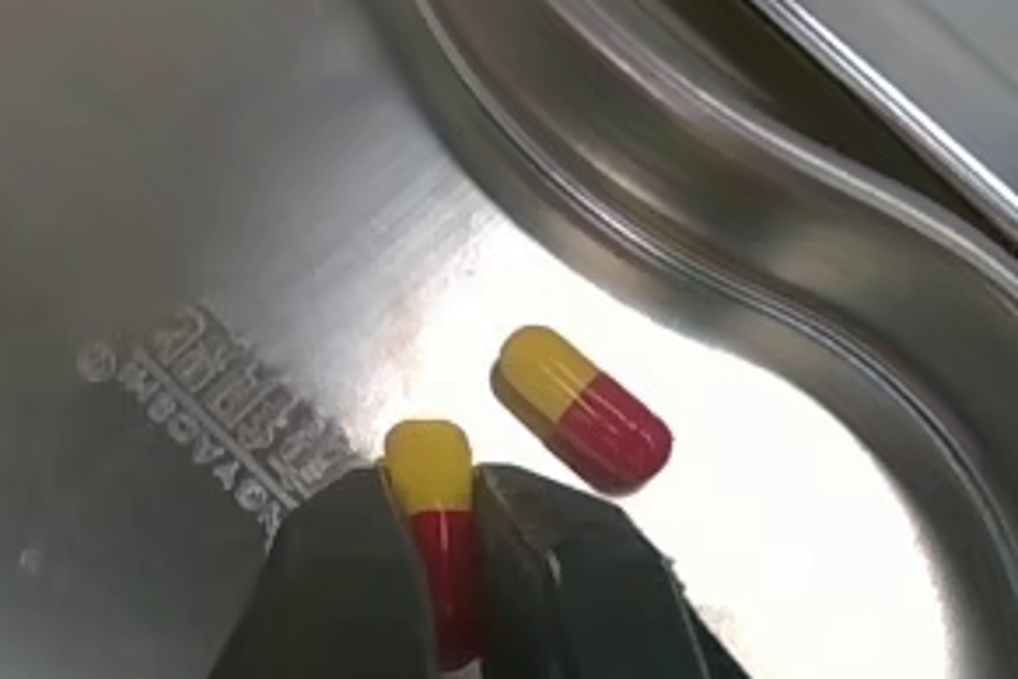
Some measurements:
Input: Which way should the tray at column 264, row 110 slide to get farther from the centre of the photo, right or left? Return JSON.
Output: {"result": "left"}
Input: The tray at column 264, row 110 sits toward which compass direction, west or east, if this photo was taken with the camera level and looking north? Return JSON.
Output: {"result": "west"}
